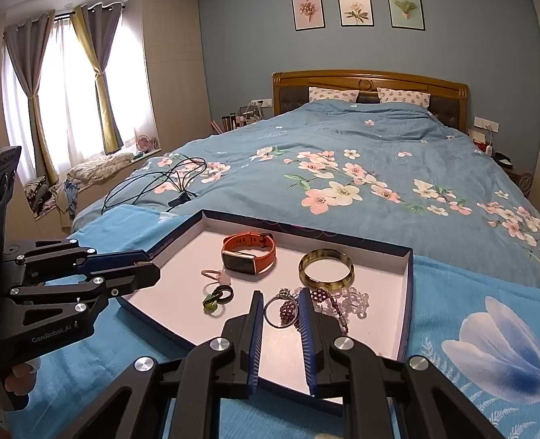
Q: farther from camera: the surface at (217, 122) or the surface at (431, 188)?
A: surface at (217, 122)
Q: Tell me: the surface at (176, 46) or the surface at (451, 125), which is nearer the camera?
A: surface at (451, 125)
Q: Tell me how far it is between the surface at (217, 122) and the surface at (431, 188). I need it in metres. Leave out the unit.
A: 2.71
Q: Which has the larger depth value, the surface at (279, 70) or the surface at (341, 180)?
A: surface at (279, 70)
Q: Find the distance between the surface at (183, 225) and the camera. I need it in metres. Leave out the unit.
A: 0.34
Q: How far does the surface at (341, 180) sit from the surface at (183, 225) (metres)? Leave out the unit.
A: 0.43
